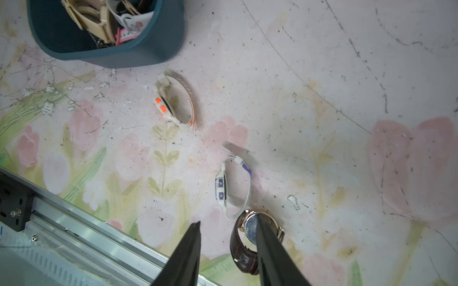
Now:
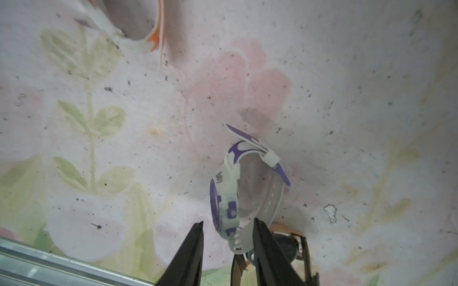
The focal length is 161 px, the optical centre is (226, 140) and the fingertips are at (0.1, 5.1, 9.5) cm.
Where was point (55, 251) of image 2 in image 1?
[138, 238]
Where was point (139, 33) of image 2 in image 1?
[186, 120]
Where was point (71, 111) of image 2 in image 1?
[158, 154]
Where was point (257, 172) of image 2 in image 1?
[241, 176]
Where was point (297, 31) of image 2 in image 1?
[245, 109]
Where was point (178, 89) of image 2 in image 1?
[200, 139]
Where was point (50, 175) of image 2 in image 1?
[145, 187]
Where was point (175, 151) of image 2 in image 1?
[200, 169]
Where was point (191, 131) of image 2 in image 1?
[207, 157]
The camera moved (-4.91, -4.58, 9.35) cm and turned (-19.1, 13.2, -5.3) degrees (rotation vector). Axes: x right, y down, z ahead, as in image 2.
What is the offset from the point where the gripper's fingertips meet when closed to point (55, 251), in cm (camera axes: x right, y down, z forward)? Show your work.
Same point in image 1: (138, 238)
Lens distortion: small
With the camera's turn undone = (138, 238) rotated by (19.1, -13.2, 5.3) degrees = (92, 175)
Disparity in y = 175 - 251 = -76 px
Pixels from centre = 175 - 140 = 35 px
Depth = (focal length × move down - pixels from centre × move ahead) / disparity = (161 × (-4.58) - 35 × 9.35) / (-76) = (-737.38 - 327.25) / (-76) = -1064.63 / (-76) = 14.0 cm
Right of the camera ≈ -14.9 cm
Down from the camera ≈ 9.1 cm
Offset = (right, down, depth) - fingertips = (-14.9, 9.1, 14.0) - (0.1, 5.1, 9.5) = (-15.0, 4.0, 4.5) cm
Between the fingers? no
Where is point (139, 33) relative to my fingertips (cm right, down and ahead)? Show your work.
Same point in image 1: (186, 120)
Lens distortion: small, but non-square pixels can throw off triangulation
Depth by eye ≈ 8.0 cm
Right of the camera ≈ -4.3 cm
Down from the camera ≈ -4.9 cm
Offset = (right, down, depth) - fingertips = (-4.3, -4.9, 8.0) - (0.1, 5.1, 9.5) = (-4.4, -10.0, -1.5) cm
Between the fingers? no
